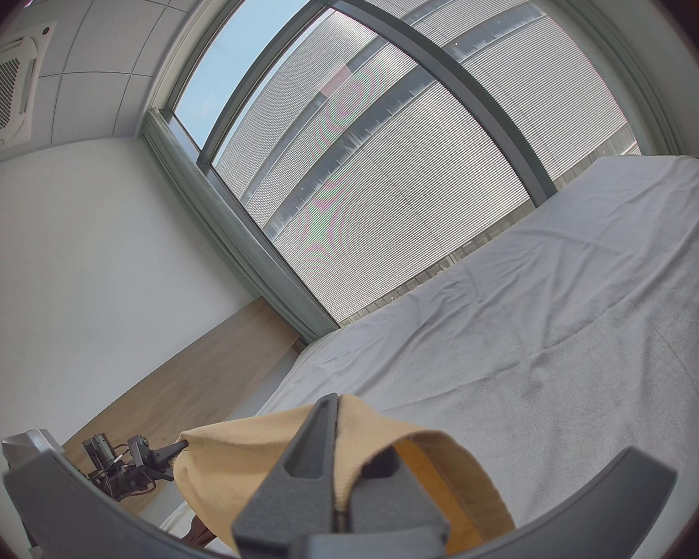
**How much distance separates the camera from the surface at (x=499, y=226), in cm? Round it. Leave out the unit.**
90

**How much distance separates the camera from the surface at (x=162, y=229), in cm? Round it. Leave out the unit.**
111

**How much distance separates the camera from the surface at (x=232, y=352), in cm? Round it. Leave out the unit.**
101

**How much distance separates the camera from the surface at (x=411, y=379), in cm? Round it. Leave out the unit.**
46

